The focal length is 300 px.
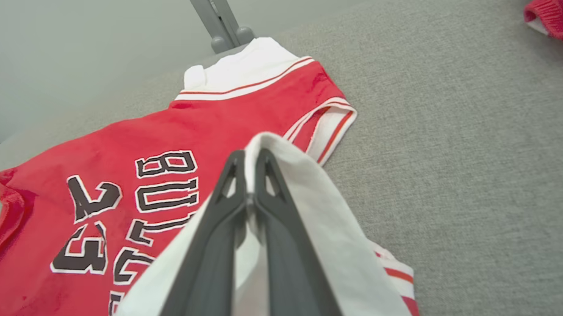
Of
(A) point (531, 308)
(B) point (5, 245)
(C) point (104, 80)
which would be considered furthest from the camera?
(C) point (104, 80)

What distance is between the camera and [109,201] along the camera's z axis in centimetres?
25.3

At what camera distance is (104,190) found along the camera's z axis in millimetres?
258

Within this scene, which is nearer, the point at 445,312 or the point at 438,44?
the point at 445,312

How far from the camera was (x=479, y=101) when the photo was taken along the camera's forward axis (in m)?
0.220

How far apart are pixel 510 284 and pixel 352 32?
254 millimetres

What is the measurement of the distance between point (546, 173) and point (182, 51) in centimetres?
74.5

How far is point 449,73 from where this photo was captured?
243mm

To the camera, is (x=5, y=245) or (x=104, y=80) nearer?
(x=5, y=245)

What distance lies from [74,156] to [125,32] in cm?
53.5

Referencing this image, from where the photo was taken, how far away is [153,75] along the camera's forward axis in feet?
2.590

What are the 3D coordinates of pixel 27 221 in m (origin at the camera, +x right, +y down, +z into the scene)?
(-0.276, 0.072, 0.295)

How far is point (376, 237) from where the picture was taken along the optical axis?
190 mm

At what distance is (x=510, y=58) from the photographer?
0.234 m

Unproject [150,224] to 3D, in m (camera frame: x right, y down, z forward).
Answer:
(-0.105, 0.055, 0.235)

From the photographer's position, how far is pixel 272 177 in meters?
0.091

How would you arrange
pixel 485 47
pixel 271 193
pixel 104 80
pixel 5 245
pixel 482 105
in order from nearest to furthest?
pixel 271 193, pixel 482 105, pixel 485 47, pixel 5 245, pixel 104 80

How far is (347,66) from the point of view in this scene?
0.284m

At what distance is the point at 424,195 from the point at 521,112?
85mm

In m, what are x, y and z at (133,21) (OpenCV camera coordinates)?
(-0.357, -0.333, 0.667)

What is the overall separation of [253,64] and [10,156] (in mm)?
429

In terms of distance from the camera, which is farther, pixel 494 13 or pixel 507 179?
pixel 494 13

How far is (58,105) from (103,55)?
0.284m
